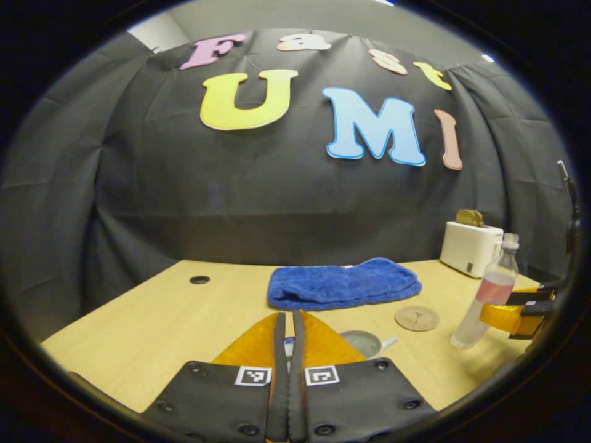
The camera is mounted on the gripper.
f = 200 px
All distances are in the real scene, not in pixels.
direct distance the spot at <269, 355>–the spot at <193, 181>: 0.615 metres
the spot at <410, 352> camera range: 0.196 metres
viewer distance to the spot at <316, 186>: 0.596 metres
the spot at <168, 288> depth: 0.400 metres
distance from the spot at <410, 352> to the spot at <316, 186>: 0.544 metres
